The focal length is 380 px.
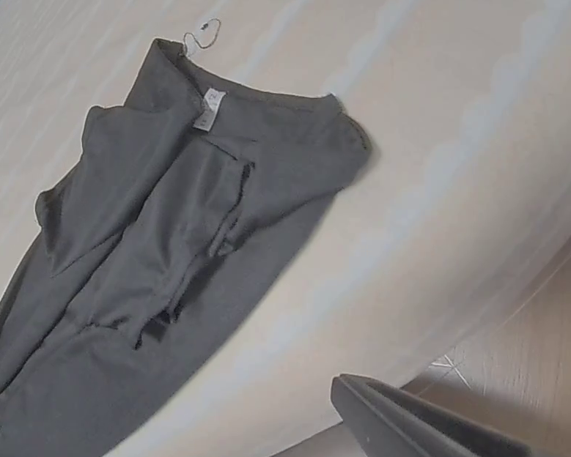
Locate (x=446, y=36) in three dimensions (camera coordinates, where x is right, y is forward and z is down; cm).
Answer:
(9.4, 19.9, -10.0)

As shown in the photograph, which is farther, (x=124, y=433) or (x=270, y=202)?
(x=124, y=433)

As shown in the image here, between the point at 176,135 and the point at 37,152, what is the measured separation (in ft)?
0.851

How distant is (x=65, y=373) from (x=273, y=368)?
0.171 meters

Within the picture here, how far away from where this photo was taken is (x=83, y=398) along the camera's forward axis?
24.2 centimetres

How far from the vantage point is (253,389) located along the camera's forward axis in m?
0.217

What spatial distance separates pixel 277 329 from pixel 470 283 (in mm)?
108

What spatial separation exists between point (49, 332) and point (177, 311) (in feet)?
0.501

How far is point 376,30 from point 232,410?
242 millimetres

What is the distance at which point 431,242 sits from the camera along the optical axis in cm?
19.5

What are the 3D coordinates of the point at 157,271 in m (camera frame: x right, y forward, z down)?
(-0.077, 0.226, 0.027)

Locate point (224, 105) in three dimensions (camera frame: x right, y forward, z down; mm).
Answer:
(-40, 263, -87)

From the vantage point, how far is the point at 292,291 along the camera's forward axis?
0.210m

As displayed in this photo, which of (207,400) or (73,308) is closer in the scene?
(207,400)

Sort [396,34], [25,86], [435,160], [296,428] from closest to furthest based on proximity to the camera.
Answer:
[435,160], [396,34], [296,428], [25,86]

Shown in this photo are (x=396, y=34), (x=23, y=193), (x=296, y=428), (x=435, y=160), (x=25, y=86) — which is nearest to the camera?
(x=435, y=160)

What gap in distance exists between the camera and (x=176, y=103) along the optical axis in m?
0.270

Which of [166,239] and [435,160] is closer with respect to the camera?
[435,160]

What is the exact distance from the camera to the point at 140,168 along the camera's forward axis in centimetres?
26.6

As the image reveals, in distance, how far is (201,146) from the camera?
9.97 inches

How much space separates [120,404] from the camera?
22.9 cm

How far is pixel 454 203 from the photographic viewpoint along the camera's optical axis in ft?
0.628

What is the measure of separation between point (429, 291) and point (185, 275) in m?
0.132
